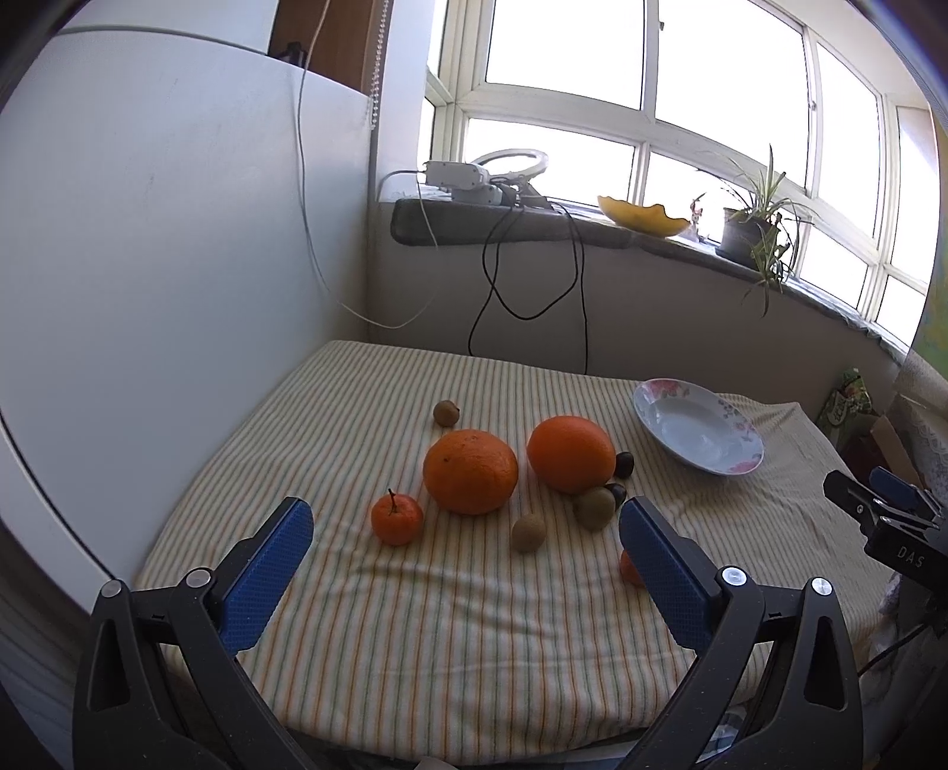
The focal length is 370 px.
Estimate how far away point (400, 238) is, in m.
0.586
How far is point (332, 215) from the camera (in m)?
0.456
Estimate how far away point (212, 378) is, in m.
0.282
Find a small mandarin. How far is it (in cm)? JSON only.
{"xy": [396, 519], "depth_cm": 23.2}
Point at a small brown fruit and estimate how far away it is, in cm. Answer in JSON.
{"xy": [446, 412], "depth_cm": 36.1}
